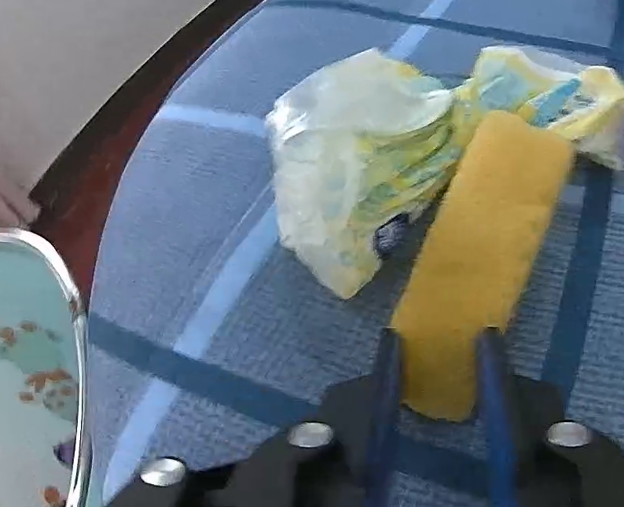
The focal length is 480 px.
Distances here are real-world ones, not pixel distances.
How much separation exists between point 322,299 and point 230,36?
0.18m

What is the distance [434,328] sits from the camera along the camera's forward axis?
0.395ft

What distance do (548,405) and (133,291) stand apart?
142 mm

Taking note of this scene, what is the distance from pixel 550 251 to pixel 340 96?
0.09 metres

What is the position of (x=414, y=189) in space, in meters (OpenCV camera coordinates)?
(0.031, -0.020, 0.144)

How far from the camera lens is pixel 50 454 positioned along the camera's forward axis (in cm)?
33.9

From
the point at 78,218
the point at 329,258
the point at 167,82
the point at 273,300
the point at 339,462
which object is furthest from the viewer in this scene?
the point at 167,82

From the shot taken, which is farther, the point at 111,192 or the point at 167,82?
the point at 167,82

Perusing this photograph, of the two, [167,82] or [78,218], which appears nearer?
[78,218]

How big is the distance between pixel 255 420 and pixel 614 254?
0.13 metres

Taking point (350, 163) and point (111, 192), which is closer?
point (350, 163)

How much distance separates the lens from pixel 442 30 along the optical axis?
0.760 ft

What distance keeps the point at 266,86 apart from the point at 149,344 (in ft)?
0.44

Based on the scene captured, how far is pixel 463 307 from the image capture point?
0.12 metres

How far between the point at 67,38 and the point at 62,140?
272mm

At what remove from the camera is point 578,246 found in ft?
0.48

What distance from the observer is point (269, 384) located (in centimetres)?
13.8

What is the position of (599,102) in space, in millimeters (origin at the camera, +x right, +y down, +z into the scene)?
(99, -53, 142)

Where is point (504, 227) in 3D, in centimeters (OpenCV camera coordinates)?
(5.0, -0.7, 12.0)

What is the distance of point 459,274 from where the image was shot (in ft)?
0.40

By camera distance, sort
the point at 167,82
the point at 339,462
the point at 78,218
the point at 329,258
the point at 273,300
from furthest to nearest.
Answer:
the point at 167,82
the point at 78,218
the point at 273,300
the point at 329,258
the point at 339,462

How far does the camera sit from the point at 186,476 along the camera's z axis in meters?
0.08

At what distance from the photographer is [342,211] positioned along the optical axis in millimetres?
131
